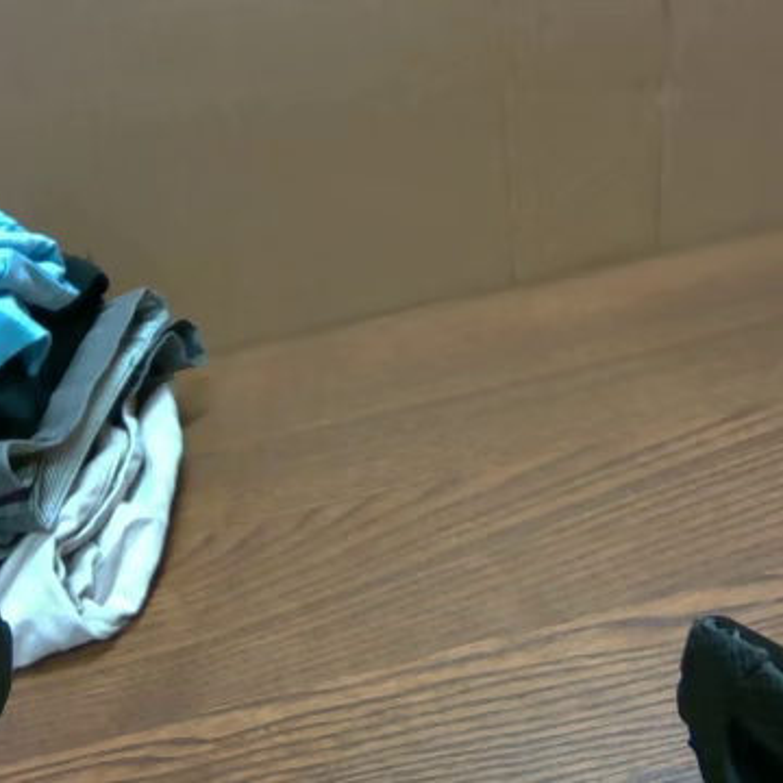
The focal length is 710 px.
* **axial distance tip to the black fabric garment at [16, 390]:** 0.250 m
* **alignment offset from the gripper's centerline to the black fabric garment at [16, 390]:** left: 0.169 m, down: 0.084 m
